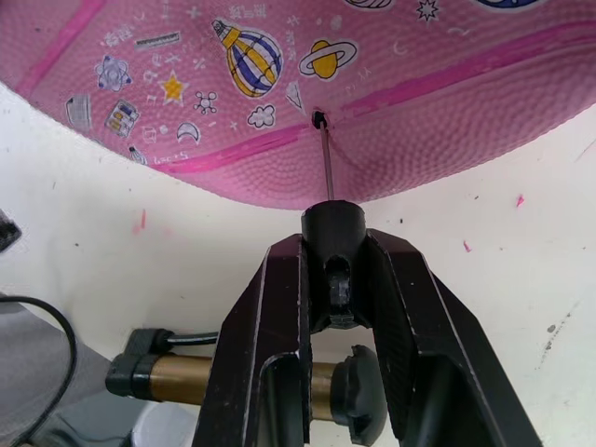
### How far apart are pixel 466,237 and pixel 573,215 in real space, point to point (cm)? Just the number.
5

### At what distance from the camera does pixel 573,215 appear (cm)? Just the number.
16

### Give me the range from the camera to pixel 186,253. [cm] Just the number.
26

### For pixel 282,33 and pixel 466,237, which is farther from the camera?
pixel 466,237

